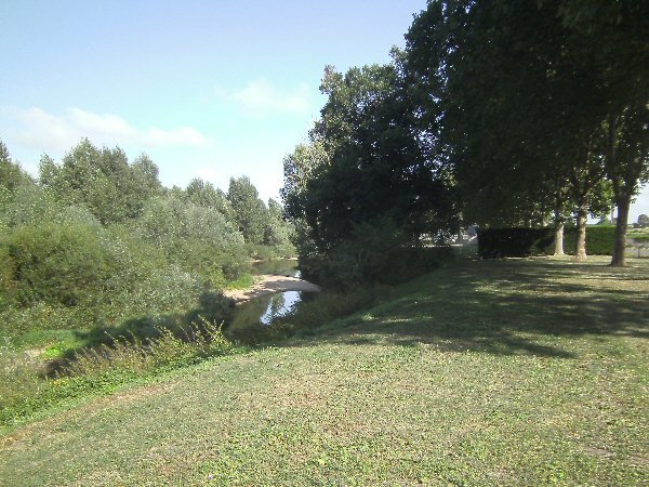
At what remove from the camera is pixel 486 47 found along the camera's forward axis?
1223 centimetres

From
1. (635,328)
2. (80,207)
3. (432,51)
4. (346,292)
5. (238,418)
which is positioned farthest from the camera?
(80,207)

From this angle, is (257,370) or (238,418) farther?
(257,370)

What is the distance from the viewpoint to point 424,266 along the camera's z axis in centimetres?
2527

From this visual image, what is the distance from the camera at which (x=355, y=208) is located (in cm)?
2781

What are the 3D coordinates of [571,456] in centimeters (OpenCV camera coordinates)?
(208, 178, 380)

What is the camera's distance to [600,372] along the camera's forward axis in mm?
6012

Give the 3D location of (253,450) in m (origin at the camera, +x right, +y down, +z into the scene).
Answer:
(-0.69, 2.03, 4.43)

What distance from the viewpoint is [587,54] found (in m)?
10.8

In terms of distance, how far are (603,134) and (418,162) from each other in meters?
10.4

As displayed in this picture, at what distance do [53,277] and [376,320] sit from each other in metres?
17.4

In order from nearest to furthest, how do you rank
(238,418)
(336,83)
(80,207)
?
(238,418) < (80,207) < (336,83)

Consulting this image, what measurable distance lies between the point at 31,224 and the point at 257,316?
41.0 feet

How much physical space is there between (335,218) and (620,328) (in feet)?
69.8

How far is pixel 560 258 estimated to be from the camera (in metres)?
29.1

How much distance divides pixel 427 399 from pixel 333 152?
2941 cm

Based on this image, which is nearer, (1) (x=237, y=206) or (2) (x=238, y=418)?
(2) (x=238, y=418)

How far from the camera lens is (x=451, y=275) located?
69.6ft

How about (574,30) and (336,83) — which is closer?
(574,30)

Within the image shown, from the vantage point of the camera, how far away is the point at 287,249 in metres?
76.4

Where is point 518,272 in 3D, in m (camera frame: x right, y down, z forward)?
(8.74, 1.29, 20.39)

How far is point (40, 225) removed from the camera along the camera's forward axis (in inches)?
891

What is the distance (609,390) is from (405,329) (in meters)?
4.73
